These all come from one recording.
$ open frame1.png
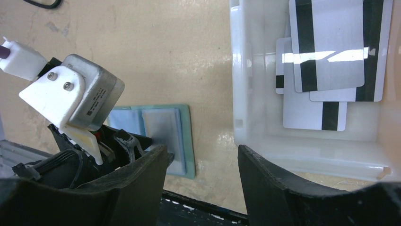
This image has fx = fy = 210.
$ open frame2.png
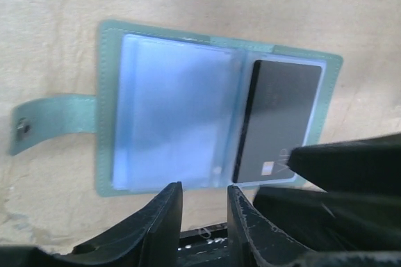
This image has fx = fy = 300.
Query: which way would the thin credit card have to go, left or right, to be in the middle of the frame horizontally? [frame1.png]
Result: left
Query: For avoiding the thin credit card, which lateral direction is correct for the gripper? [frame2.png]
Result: left
